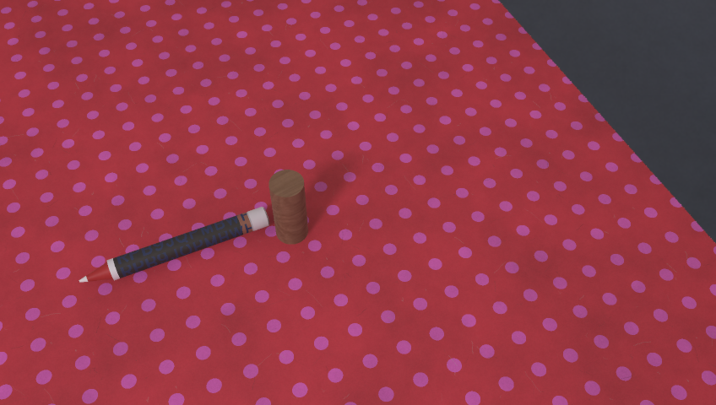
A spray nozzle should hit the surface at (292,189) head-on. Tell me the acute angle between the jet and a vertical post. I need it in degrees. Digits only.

0

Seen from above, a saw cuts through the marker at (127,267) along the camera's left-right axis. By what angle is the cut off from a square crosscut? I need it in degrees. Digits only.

65

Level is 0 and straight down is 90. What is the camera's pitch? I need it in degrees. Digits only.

53

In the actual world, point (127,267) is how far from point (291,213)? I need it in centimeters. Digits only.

11.0

